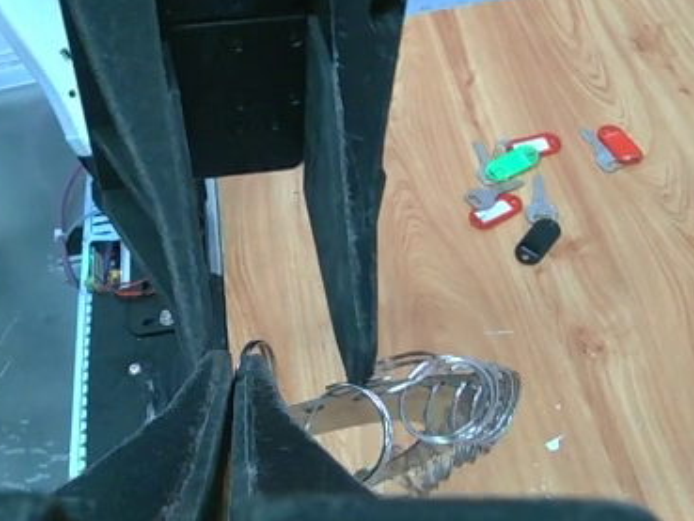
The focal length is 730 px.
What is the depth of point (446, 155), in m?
0.670
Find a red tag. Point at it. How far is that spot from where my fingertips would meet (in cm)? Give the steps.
Where the fingertips would meet: at (235, 372), depth ≈ 14.9 cm
Red tag: at (621, 147), depth ≈ 63.7 cm
Forward = object depth - fingertip depth = 63.7 - 14.9 = 48.8 cm
Right of the fingertips ≈ 31.7 cm
Down from the fingertips ≈ -13.2 cm
Total distance = √(forward² + right² + down²) = √(48.8² + 31.7² + (-13.2)²) = 59.7 cm
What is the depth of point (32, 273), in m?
0.673
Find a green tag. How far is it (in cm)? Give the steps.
Pixel: (521, 158)
Edges: (485, 176), (538, 152)
Apparent span = √((538 - 485)² + (176 - 152)²) = 58 px
Physical span ≈ 5.4 cm
Depth = focal length · physical span / apparent span = 730 · 5.4 / 58 = 68.0 cm
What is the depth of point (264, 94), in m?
0.192
